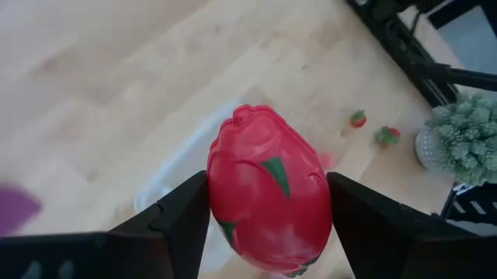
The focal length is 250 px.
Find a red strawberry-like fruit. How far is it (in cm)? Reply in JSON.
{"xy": [387, 136], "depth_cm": 45.3}
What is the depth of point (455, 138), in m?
0.401
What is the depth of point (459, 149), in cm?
39.3
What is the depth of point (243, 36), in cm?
39.7
